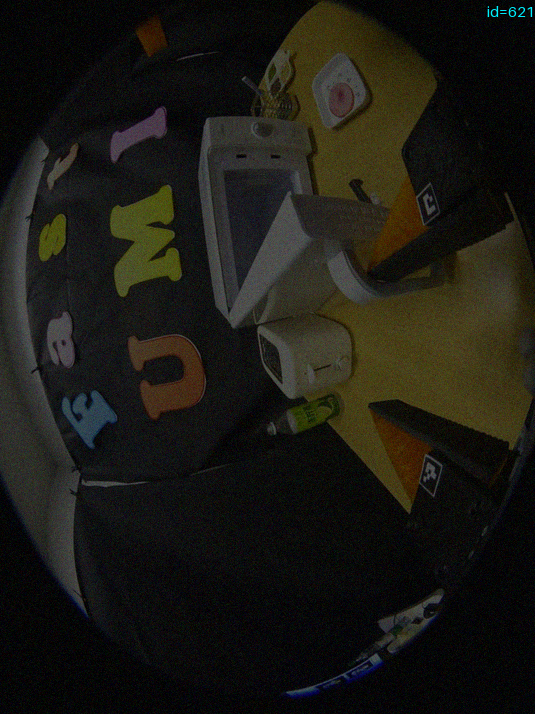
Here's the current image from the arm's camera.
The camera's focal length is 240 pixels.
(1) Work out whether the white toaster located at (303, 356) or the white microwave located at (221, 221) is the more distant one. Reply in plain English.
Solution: The white toaster.
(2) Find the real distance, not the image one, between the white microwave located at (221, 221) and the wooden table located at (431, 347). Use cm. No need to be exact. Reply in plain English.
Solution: Around 41 cm, point to point.
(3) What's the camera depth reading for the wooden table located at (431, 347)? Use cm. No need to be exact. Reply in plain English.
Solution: It's about 24 cm away.
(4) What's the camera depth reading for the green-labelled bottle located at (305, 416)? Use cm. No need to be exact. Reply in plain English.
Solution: Roughly 50 cm.
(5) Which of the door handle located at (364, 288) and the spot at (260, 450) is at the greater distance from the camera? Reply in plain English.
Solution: The farther one is the spot at (260, 450).
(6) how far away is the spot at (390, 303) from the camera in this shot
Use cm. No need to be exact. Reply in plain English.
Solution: It's about 31 cm away.
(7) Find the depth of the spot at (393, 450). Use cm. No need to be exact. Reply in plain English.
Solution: About 11 cm from the camera.
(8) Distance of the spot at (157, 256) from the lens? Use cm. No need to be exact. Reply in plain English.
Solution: About 64 cm.
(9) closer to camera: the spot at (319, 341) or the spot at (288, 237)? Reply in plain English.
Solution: The spot at (288, 237) is in front.
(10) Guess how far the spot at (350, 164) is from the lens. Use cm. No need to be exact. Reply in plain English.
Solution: It's 27 cm away.
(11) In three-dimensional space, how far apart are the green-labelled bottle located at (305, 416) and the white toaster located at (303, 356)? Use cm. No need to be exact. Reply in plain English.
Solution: I get 16 cm.
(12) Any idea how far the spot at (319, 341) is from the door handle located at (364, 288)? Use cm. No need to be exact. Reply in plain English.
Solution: It's about 29 cm.
